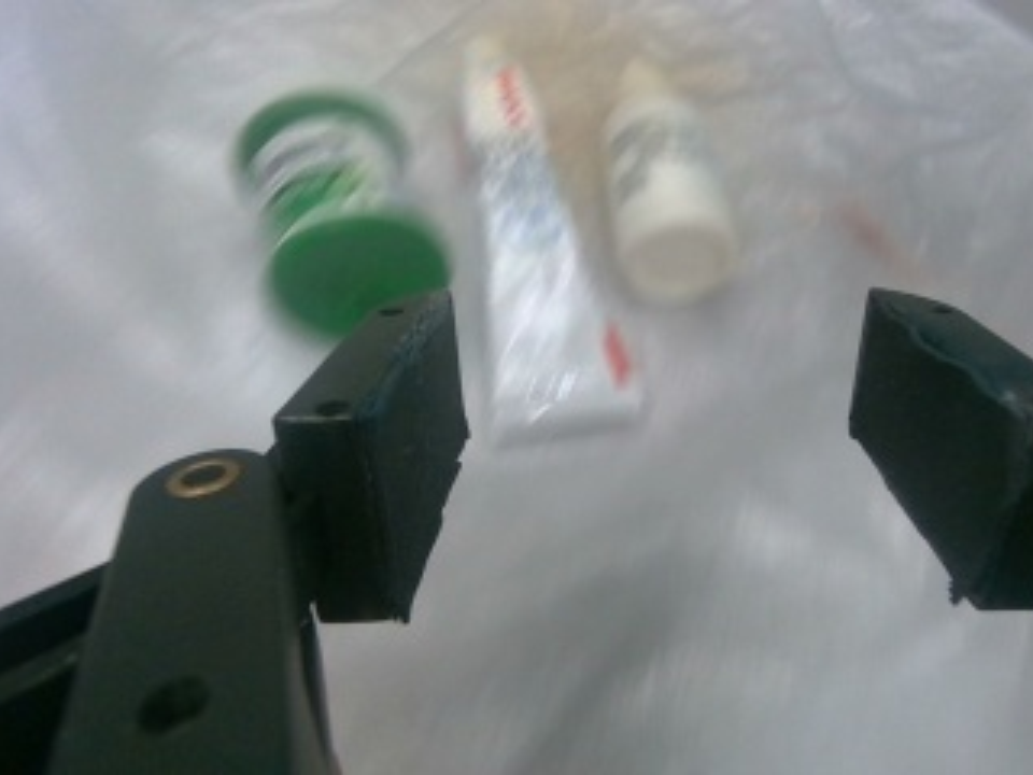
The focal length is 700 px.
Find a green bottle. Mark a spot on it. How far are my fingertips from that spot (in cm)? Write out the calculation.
Where the fingertips would meet: at (654, 358), depth ~ 10.8 cm
Green bottle: at (359, 256), depth ~ 14.8 cm
Ahead = object depth - fingertip depth = 14.8 - 10.8 = 4.0 cm
Right of the fingertips ~ -6.1 cm
Down from the fingertips ~ -2.3 cm
Distance = sqrt(ahead**2 + right**2 + down**2) = sqrt(4.0**2 + (-6.1)**2 + (-2.3)**2) = 7.6 cm
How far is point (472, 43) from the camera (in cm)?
21.5
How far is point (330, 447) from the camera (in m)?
0.074
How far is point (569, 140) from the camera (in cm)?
21.3
